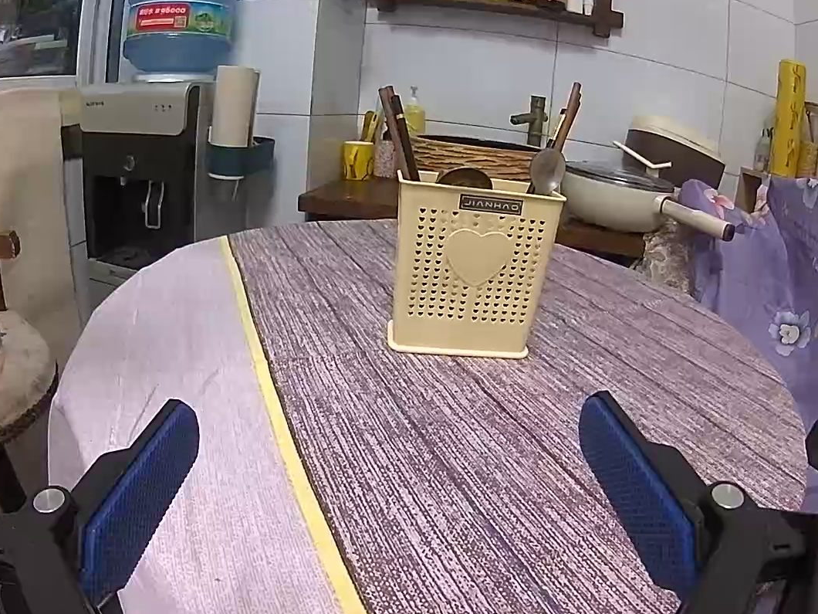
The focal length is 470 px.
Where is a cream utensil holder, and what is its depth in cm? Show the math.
Location: (474, 267)
Edges: (396, 259), (546, 271)
Size in the image = sqrt((546 - 396)^2 + (271 - 259)^2) = 150 px
Physical size ≈ 13.1 cm
Distance = focal length * physical size / size in the image = 470 * 13.1 / 150 = 41.0 cm
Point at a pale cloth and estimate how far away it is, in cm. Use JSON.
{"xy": [216, 486], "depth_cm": 24.3}
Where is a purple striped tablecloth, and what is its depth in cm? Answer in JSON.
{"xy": [463, 479], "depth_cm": 27.1}
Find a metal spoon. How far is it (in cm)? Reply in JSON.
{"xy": [547, 169], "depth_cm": 40.0}
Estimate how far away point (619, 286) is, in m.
0.636
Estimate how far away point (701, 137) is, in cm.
107.0
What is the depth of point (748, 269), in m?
0.833
